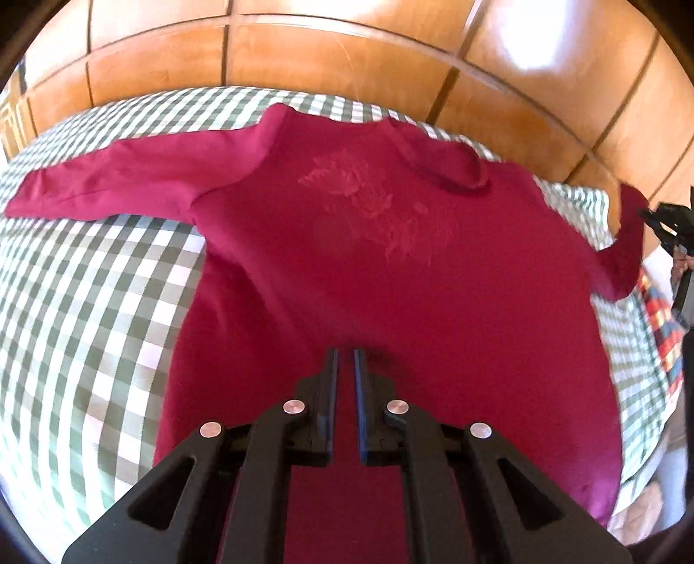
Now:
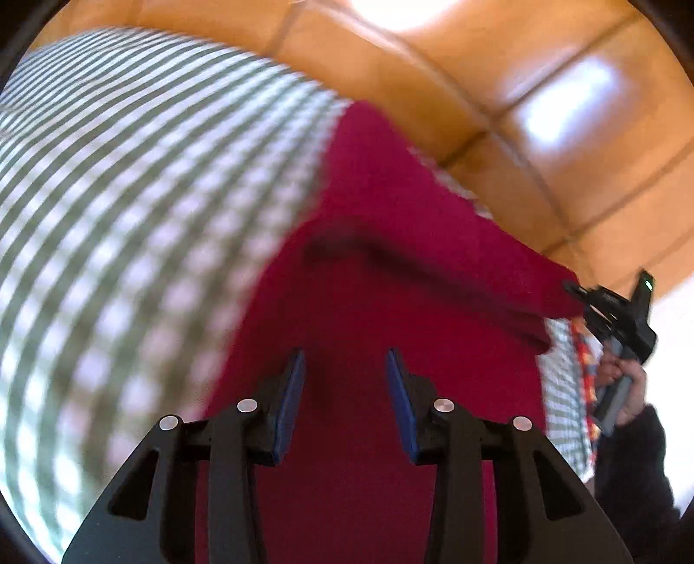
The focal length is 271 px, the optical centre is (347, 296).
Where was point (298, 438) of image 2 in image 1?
hidden
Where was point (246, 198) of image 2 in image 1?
hidden
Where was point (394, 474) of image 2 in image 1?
hidden
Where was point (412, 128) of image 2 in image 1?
[383, 93]
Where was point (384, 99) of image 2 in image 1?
[344, 76]
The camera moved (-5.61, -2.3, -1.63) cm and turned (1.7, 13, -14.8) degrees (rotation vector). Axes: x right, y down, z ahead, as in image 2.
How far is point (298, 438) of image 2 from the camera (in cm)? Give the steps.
Match in image 1: hidden, so can't triangulate
Depth by eye ≈ 12.2 cm
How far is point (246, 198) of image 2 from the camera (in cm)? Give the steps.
Match in image 1: hidden, so can't triangulate
Depth by eye ≈ 17.5 cm
